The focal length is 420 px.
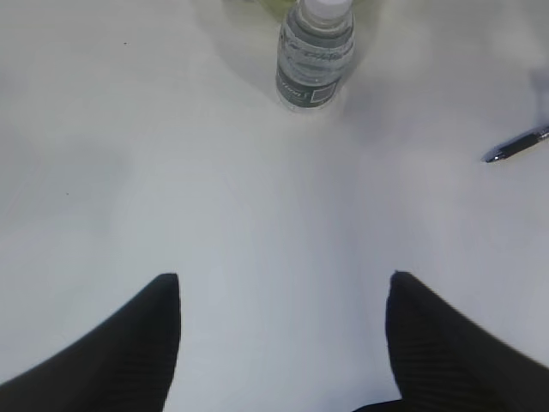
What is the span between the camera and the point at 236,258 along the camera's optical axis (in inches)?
16.08

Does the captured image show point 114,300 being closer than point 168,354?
No

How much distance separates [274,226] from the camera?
0.41 metres

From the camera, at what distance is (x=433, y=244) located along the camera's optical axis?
414 mm

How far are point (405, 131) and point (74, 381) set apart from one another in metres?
0.41

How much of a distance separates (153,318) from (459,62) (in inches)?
17.27

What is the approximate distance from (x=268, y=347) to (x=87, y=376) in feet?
1.14

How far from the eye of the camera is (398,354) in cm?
11.0

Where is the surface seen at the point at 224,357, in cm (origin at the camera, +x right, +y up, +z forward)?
(-4.8, -15.4, 39.6)

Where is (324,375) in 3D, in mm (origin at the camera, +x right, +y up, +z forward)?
(46, -170, 396)

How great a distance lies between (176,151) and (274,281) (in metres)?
0.16

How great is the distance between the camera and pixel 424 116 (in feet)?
1.42

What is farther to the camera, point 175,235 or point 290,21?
point 175,235

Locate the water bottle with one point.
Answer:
(316, 53)

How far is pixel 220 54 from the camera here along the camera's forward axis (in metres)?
0.44

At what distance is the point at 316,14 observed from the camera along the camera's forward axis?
0.27 metres

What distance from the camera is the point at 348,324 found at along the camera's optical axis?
40.2cm

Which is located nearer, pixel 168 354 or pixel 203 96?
pixel 168 354
